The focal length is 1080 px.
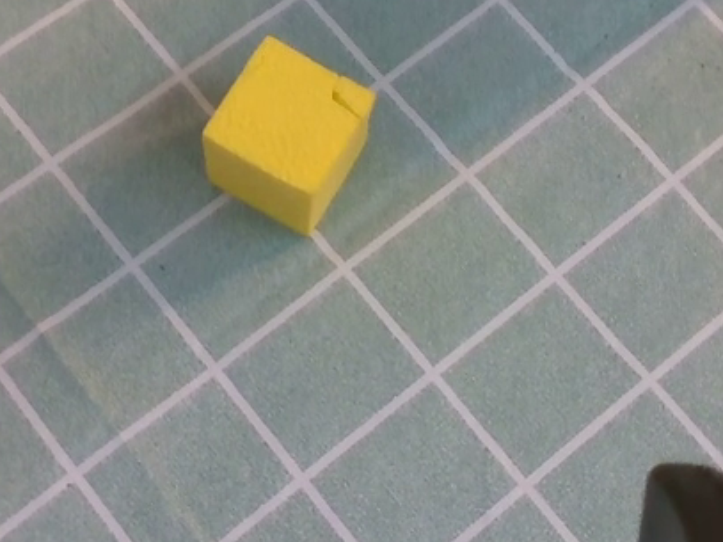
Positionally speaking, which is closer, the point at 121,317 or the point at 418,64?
the point at 121,317

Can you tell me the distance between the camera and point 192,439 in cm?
30.8

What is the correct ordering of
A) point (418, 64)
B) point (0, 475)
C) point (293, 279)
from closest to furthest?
point (0, 475), point (293, 279), point (418, 64)

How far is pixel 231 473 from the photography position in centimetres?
30.6

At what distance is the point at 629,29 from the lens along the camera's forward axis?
362 millimetres

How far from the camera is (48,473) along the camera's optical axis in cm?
30.3

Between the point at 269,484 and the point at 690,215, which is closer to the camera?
the point at 269,484

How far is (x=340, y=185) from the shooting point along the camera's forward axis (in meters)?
0.332

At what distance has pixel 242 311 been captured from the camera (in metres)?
0.321

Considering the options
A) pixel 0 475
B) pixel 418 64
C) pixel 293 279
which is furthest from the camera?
pixel 418 64

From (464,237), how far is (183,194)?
0.287 feet

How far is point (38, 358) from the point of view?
1.025ft

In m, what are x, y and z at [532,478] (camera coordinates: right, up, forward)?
(0.049, -0.060, 0.312)

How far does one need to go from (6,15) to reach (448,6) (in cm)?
14.4

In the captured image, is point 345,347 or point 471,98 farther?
point 471,98

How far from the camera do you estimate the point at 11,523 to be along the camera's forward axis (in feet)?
0.976

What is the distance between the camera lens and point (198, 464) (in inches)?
12.05

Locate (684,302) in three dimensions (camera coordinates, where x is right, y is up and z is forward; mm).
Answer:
(98, -10, 333)

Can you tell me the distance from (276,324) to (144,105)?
83mm

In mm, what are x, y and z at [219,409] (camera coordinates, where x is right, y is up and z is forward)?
(-41, -40, 312)

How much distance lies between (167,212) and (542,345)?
0.395ft

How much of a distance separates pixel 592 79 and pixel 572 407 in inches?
4.30

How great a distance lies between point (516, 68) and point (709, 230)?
7.9 cm
